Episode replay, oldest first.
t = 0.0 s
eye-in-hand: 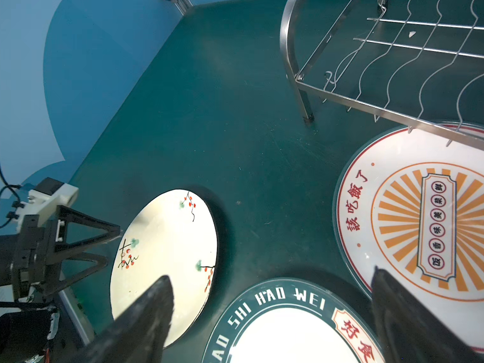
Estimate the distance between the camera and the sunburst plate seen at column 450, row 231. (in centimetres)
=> roughly 18.8 cm
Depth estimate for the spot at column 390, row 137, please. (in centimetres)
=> roughly 22.9 cm
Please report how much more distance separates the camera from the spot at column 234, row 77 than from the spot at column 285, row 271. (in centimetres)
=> roughly 17.6 cm
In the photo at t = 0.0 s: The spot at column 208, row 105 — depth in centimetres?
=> roughly 44.3 cm
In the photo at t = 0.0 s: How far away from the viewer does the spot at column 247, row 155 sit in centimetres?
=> roughly 34.4 cm
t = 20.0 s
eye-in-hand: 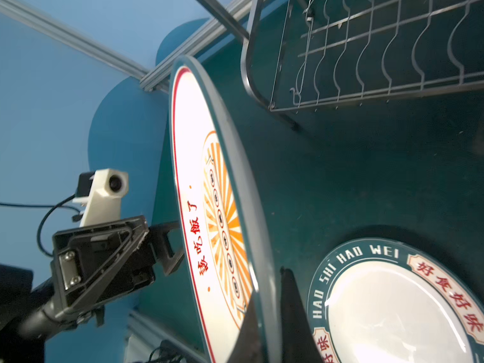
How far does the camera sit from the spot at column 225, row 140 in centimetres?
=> roughly 7.7 cm
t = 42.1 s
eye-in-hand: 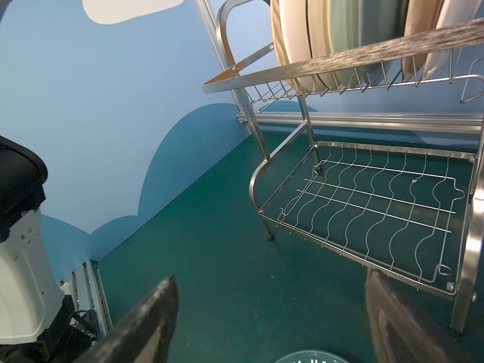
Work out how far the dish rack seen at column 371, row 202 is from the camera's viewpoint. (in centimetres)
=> roughly 42.7 cm
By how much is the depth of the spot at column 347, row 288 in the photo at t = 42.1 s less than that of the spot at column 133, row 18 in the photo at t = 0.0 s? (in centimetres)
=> 26.7 cm
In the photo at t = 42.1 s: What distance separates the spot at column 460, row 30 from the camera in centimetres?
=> roughly 9.7 cm
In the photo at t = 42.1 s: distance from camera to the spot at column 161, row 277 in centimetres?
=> roughly 54.4 cm
